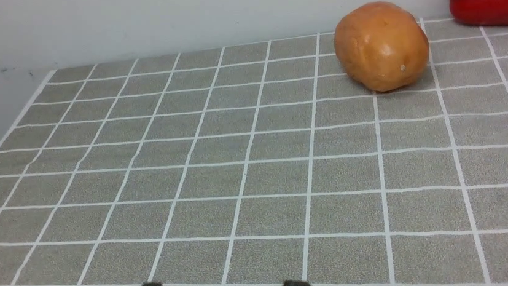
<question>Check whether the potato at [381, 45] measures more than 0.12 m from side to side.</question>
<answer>No</answer>
